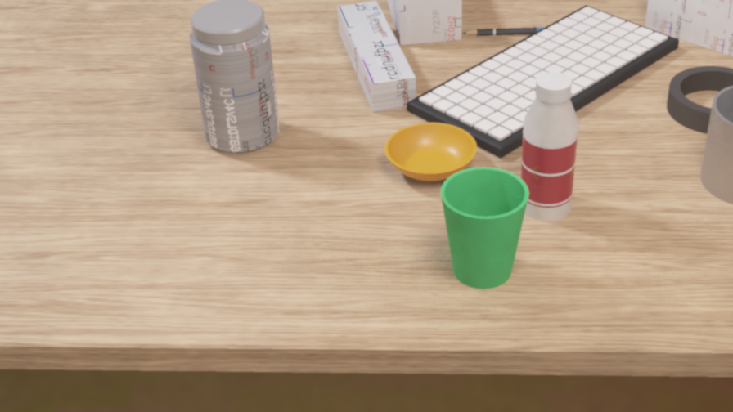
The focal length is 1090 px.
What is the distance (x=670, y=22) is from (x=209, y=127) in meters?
0.54

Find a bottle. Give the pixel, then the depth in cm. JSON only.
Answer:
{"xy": [550, 149], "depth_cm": 94.3}

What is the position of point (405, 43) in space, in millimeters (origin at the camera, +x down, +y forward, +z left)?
(-187, 1264, -45)

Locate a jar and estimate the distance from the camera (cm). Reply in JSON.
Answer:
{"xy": [234, 75], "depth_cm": 103.9}

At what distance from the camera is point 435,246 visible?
3.172ft

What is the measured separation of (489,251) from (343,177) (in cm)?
22.0

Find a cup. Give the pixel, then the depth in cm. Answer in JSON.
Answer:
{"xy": [483, 237], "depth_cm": 87.5}

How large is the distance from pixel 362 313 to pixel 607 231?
23.9 cm

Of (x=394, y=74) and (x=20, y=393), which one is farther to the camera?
(x=20, y=393)

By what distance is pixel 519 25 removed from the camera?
1292 mm

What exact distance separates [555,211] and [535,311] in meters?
0.12

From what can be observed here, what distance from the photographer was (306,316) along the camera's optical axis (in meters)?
0.90

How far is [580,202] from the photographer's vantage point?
101.0 cm

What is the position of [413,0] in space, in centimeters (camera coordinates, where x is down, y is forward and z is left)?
(-23.2, 123.3, -5.3)

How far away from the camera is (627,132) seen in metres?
1.10

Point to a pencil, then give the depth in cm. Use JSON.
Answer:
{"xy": [504, 31], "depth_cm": 127.0}

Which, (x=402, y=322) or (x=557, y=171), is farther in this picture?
(x=557, y=171)

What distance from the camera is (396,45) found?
1191 millimetres

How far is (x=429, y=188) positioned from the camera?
103.7 centimetres

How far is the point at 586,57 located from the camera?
46.94 inches

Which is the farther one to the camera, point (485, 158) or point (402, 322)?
point (485, 158)
